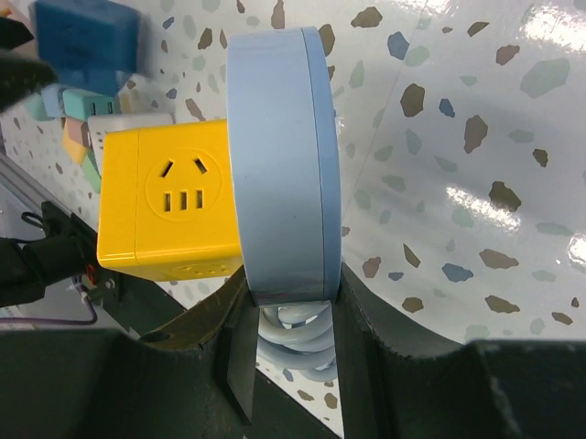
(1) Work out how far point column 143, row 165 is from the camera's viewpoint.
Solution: Its depth is about 14.2 cm.
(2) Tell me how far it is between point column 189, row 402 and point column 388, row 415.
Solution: That's roughly 3.5 cm.
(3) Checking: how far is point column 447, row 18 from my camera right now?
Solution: Estimated at 19.2 cm.
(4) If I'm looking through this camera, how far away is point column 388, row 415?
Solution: Roughly 6.5 cm.
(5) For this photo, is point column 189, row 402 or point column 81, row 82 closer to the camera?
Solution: Looks like point column 189, row 402.
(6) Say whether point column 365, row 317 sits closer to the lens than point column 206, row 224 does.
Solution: Yes
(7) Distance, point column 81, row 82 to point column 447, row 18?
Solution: It comes to 28.7 cm.
